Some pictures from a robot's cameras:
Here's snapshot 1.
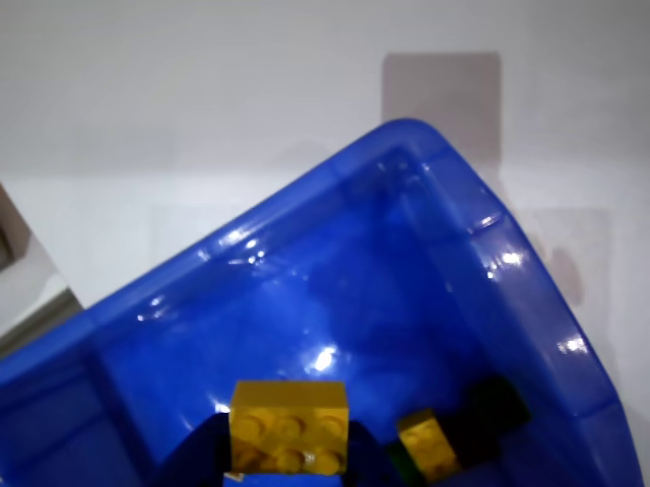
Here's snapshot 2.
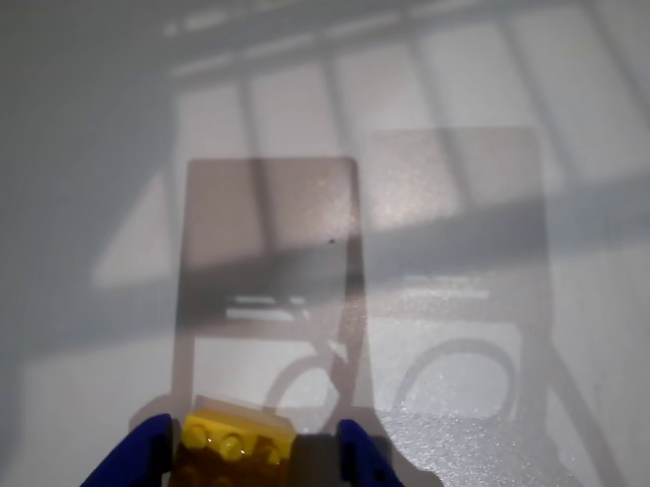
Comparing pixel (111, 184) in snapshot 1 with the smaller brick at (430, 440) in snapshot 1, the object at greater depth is pixel (111, 184) in snapshot 1.
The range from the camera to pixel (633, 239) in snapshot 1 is 14.9 centimetres.
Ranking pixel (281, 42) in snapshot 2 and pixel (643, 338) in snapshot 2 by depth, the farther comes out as pixel (281, 42) in snapshot 2.
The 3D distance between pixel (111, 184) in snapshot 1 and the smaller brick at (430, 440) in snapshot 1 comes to 20.0 centimetres.
